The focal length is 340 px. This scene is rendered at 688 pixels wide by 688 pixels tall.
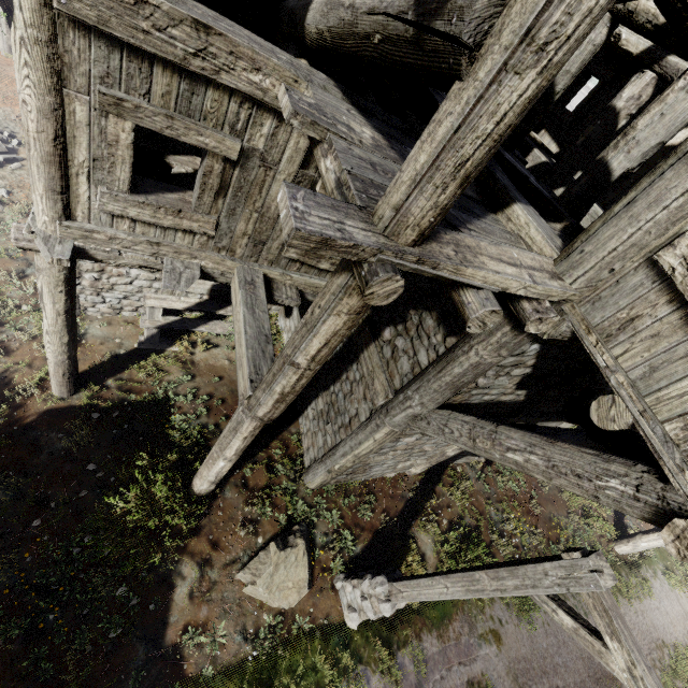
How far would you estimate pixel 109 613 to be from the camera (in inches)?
212

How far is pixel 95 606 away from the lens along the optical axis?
211 inches

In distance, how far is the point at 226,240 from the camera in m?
5.04

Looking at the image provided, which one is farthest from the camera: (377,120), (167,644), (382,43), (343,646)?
(343,646)

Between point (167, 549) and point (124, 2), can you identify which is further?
point (167, 549)

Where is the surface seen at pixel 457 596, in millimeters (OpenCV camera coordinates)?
(1522, 3384, 4617)

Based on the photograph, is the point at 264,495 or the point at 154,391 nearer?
the point at 264,495

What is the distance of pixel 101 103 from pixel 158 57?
730 mm

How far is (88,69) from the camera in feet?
10.4

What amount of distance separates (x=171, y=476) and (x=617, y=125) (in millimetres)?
11780

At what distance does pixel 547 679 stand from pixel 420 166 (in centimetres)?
995

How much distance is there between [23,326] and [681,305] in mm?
11177

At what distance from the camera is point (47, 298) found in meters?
5.07

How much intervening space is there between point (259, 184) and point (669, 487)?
516 centimetres

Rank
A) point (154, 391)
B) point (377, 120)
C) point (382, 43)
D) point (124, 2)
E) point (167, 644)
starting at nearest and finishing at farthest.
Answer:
1. point (382, 43)
2. point (124, 2)
3. point (377, 120)
4. point (167, 644)
5. point (154, 391)

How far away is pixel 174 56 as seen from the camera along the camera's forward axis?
318 cm

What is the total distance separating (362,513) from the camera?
24.7 feet

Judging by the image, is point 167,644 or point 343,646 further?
point 343,646

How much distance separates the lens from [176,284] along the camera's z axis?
4.89 metres

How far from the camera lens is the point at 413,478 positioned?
8586mm

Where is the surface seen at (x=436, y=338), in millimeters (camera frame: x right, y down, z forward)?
(1299, -83, 4805)

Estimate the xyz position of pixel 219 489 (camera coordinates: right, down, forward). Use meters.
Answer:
(-2.49, 2.92, 6.89)

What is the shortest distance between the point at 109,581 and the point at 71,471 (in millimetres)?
2027
